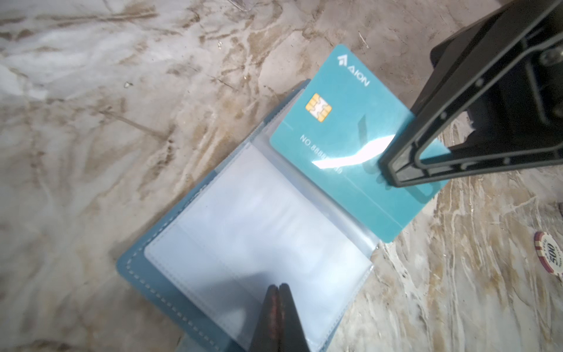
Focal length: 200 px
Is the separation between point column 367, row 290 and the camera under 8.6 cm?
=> no
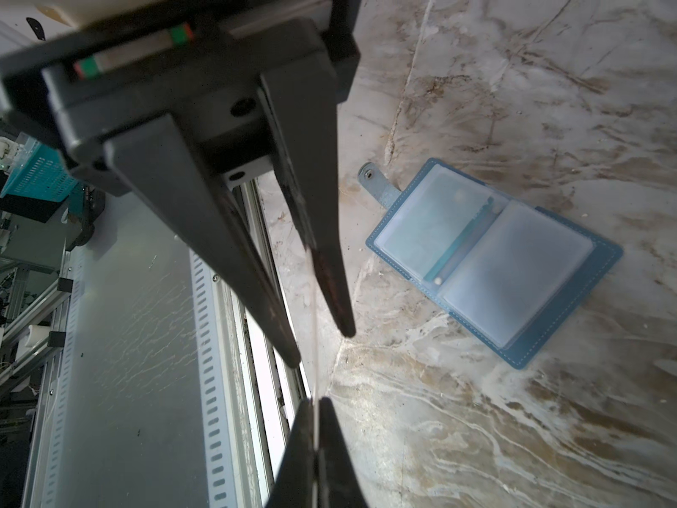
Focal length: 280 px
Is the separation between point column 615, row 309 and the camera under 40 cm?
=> yes
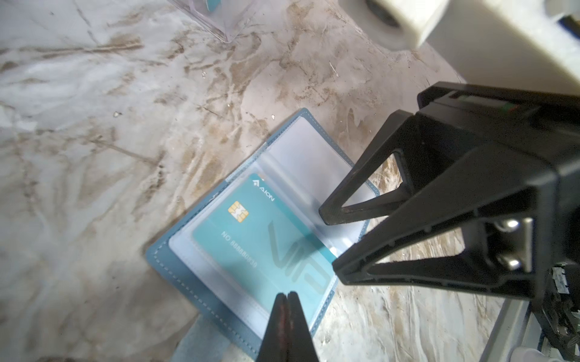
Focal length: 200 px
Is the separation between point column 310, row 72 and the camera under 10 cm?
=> no
